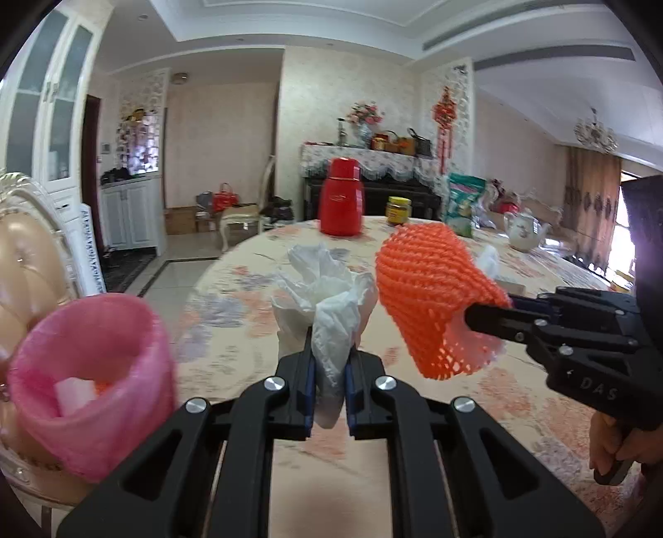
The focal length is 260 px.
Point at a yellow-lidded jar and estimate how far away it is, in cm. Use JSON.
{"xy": [399, 210], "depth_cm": 90.6}
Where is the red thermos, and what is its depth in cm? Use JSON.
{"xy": [342, 203], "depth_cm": 72.8}
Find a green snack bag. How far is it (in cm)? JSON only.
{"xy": [462, 199], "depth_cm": 86.8}
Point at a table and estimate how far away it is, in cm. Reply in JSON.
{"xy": [249, 331], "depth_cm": 30.8}
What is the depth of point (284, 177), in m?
2.64
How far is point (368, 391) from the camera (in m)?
0.08
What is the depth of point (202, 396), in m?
0.20
